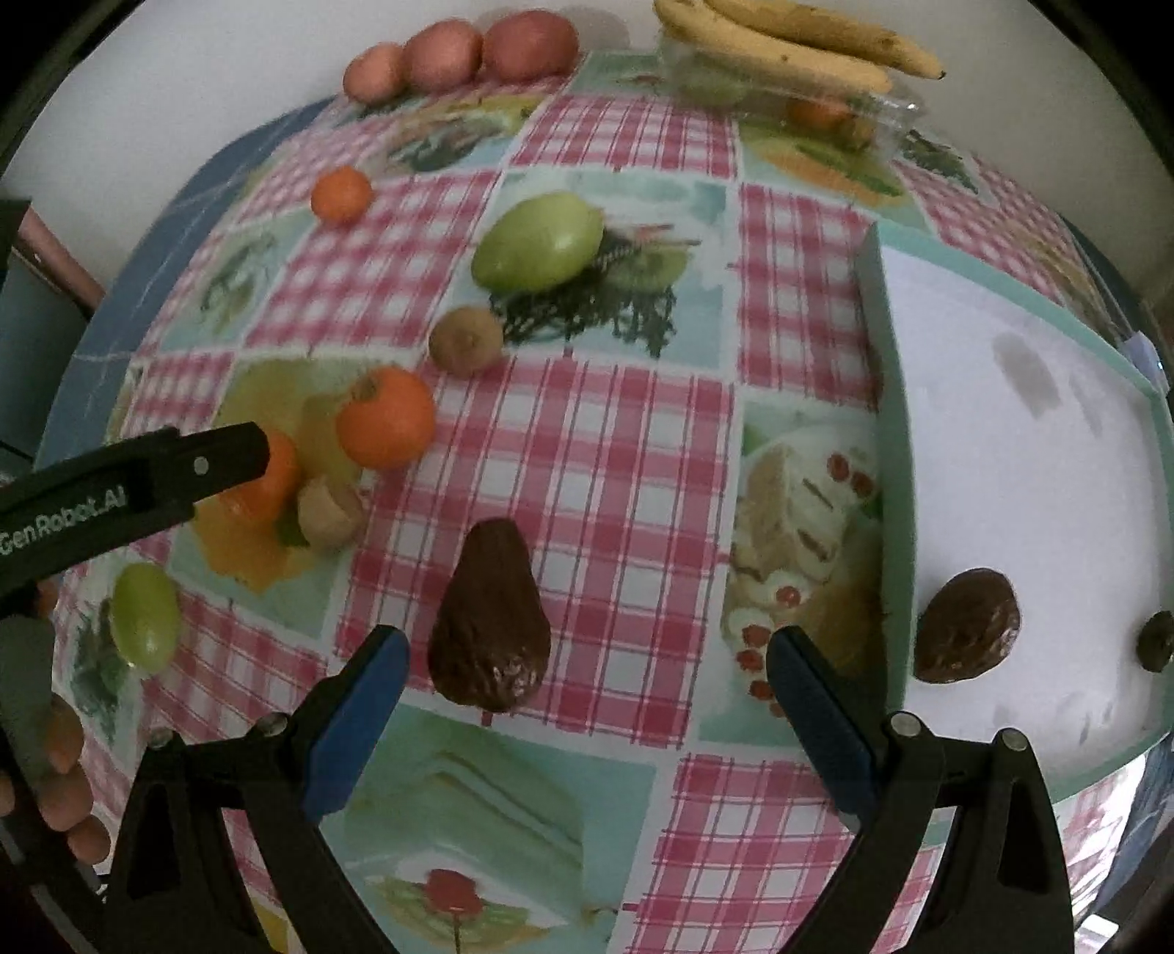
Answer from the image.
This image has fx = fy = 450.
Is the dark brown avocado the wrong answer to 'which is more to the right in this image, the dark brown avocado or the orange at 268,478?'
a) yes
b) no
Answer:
b) no
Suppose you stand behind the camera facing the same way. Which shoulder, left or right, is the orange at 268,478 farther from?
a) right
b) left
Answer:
a) right
